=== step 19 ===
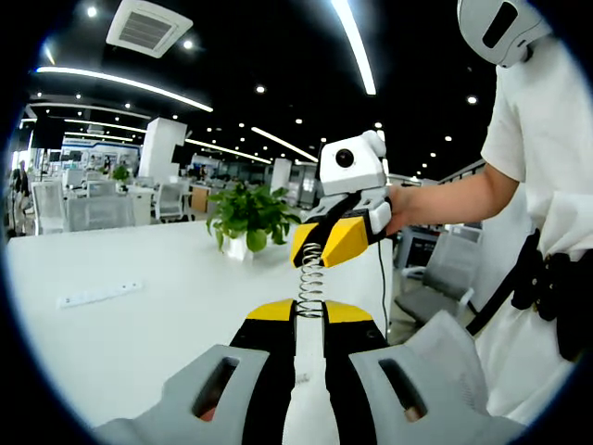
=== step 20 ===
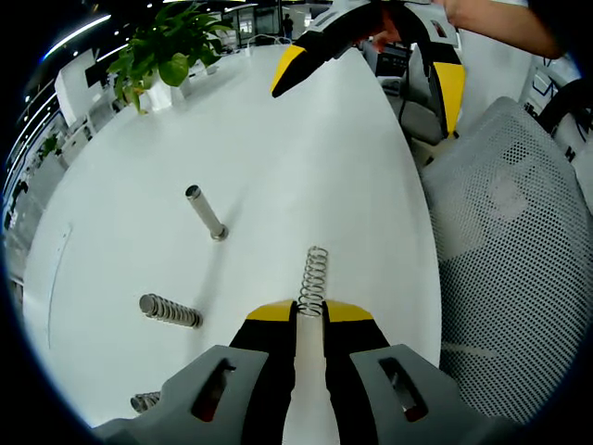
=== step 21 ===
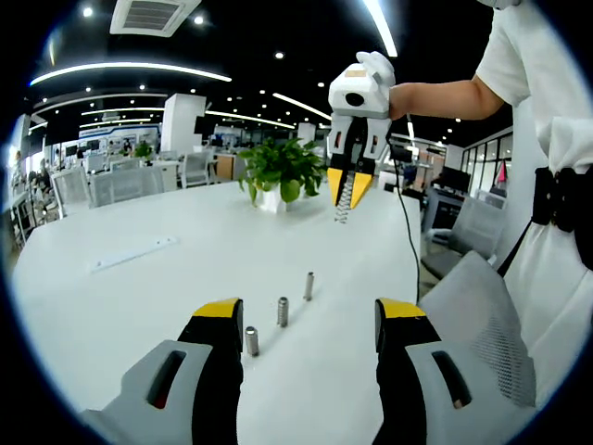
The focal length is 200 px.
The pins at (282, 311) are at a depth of 262mm.
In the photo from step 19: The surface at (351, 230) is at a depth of 139mm.
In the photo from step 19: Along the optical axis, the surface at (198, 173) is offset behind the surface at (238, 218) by 4630mm.
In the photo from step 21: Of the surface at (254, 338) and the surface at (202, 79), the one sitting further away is the surface at (202, 79).
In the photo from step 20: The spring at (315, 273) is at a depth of 147mm.
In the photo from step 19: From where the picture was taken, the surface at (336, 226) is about 146mm away.
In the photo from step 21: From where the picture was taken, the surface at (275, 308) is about 308mm away.
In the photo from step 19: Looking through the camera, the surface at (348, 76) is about 2324mm away.
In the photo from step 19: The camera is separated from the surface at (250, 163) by 5530mm.
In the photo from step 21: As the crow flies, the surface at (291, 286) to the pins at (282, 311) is 114mm.
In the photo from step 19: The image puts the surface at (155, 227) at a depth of 837mm.
